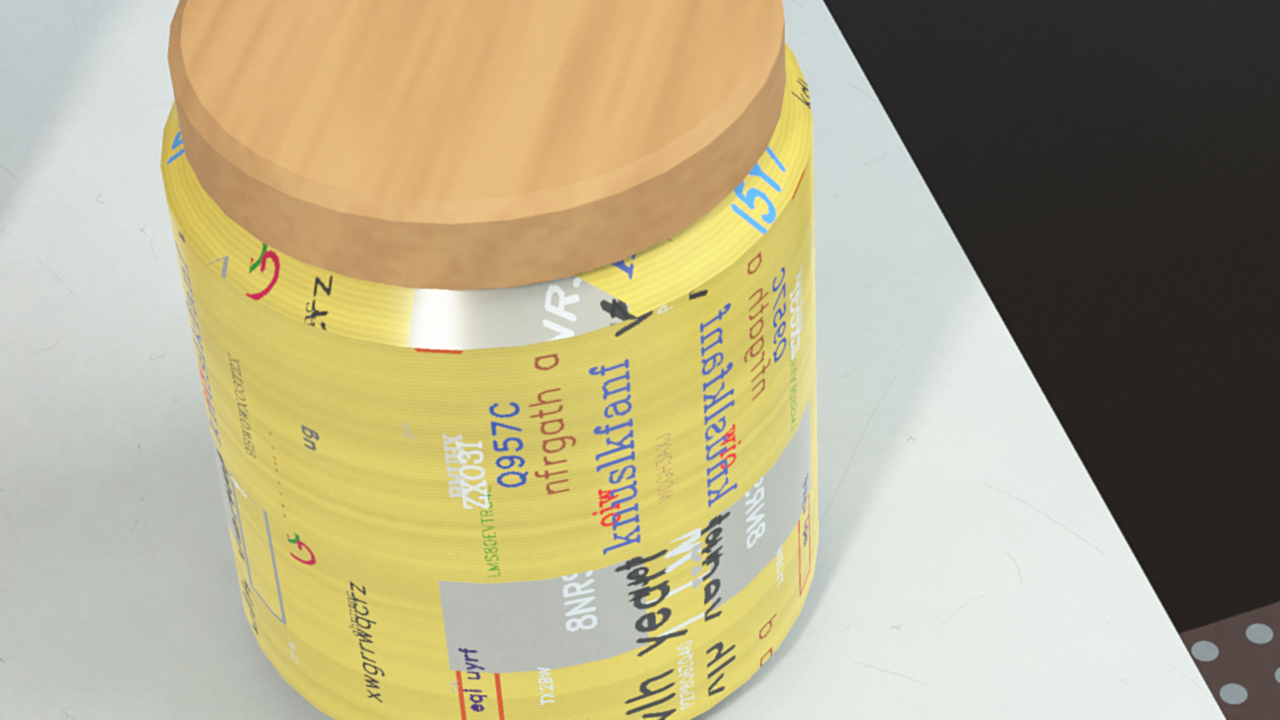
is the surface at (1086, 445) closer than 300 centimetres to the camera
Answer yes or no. Yes.
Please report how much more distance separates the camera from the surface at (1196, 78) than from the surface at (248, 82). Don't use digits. Eighty-three centimetres.
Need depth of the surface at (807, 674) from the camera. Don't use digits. Forty-nine centimetres.
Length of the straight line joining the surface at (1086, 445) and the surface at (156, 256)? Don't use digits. Eighty-five centimetres.
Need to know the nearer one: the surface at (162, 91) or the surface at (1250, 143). The surface at (162, 91).
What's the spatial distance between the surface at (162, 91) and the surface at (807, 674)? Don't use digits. Eighteen centimetres.
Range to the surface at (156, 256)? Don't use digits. Fifty-seven centimetres.
